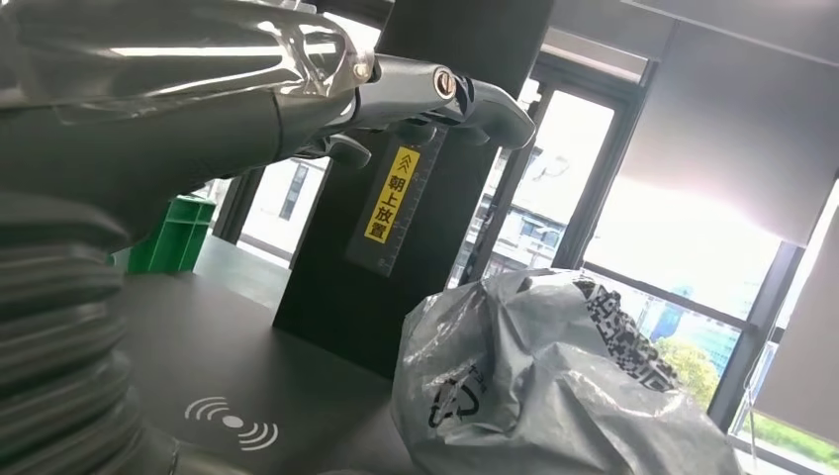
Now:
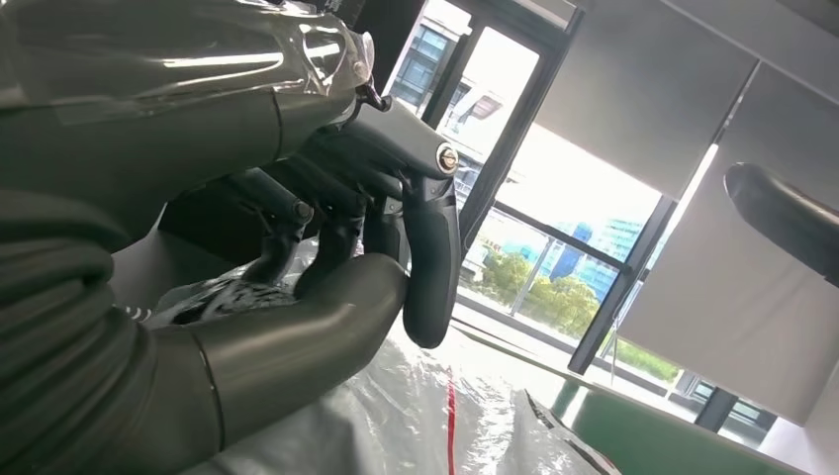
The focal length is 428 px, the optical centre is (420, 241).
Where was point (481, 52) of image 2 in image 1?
[552, 116]
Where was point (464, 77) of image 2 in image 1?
[537, 141]
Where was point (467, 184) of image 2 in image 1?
[548, 245]
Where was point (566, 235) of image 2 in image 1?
[664, 291]
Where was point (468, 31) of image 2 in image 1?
[538, 97]
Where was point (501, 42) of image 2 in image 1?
[572, 102]
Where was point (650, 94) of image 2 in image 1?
[747, 133]
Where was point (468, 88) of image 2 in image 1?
[540, 151]
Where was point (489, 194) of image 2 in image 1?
[576, 254]
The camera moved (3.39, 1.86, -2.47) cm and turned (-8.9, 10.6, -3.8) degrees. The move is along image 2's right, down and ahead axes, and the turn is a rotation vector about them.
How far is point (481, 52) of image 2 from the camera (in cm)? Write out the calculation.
In image 1: (552, 116)
Lens distortion: small
Corrected for the turn = (552, 116) rotated by (8.9, -10.6, 3.8) degrees = (484, 54)
Parallax in x = 484 - 481 = 3 px, too small to triangulate
Depth by eye: about 326.3 cm
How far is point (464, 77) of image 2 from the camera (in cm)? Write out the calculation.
In image 1: (537, 141)
Lens distortion: small
Corrected for the turn = (537, 141) rotated by (8.9, -10.6, 3.8) degrees = (467, 78)
Parallax in x = 467 - 464 = 3 px, too small to triangulate
Depth by eye: about 329.4 cm
